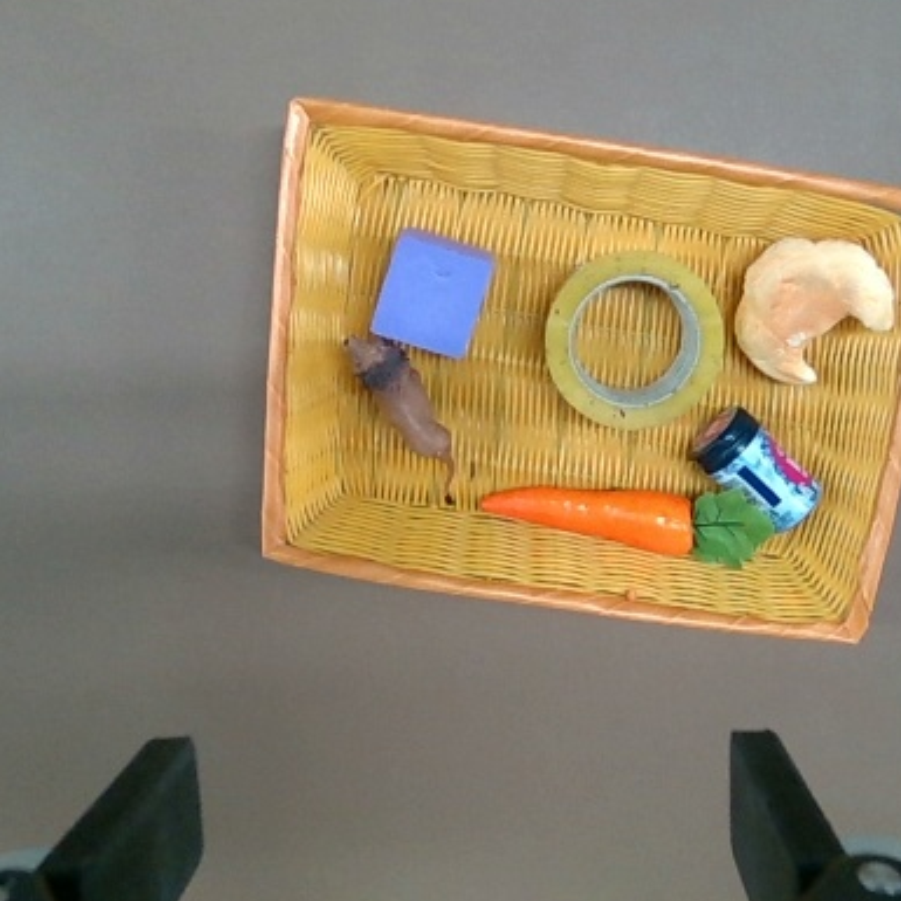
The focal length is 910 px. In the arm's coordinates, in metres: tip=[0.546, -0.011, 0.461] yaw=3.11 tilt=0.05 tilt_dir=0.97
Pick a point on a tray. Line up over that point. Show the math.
Tray: at (595, 148)
Going straight down, the gripper lands at: (522, 400)
Offset right in the image ≈ 0.045 m
Offset up in the image ≈ 0.156 m
Image right, in the arm's axes = (cos(yaw), sin(yaw)) = (cos(3.11), sin(3.11)) = (-1.000, 0.032)
Image up, in the arm's axes = (-sin(yaw), cos(yaw)) = (-0.032, -1.000)
Move = offset right × image right + offset up × image up = 0.045 × (-1.000, 0.032) + 0.156 × (-0.032, -1.000) = (-0.050, -0.155) m
New position = tip + move = (0.546, -0.011) + (-0.050, -0.155) = (0.496, -0.166) m
Length of the move = √((-0.050)² + (-0.155)²) = 0.163 m
Already lined up (within 0.02 m)? 0.163 ≥ 0.02, so no
